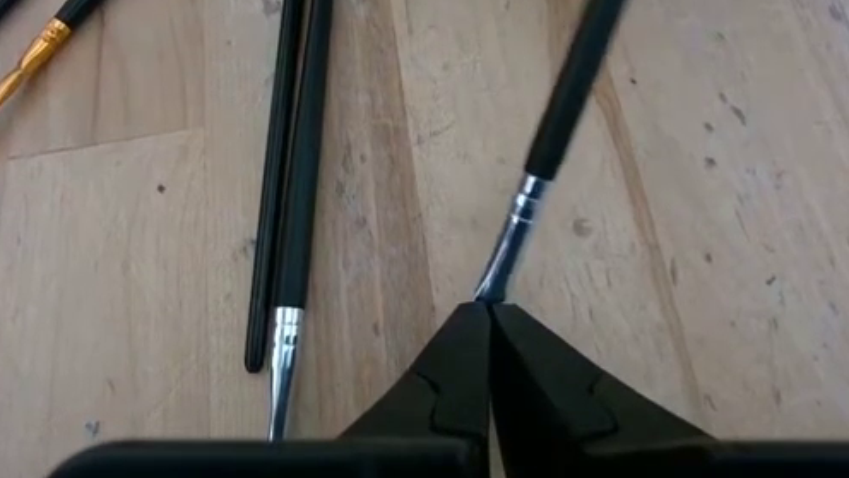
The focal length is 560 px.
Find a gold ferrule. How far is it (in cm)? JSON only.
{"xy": [53, 36], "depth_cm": 11.4}
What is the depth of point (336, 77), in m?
0.114
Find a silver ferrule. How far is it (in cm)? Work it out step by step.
Pixel: (490, 293)
Edge pixels: (487, 302), (538, 177)
Size in pixels = √((538 − 487)² + (302 − 177)²) = 135 px
Actual size ≈ 2.6 cm
Distance from the camera = focal length × actual size ÷ size in pixels = 560 × 2.6 ÷ 135 = 10.8 cm
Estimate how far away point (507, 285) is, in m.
0.101
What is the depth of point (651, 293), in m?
0.102
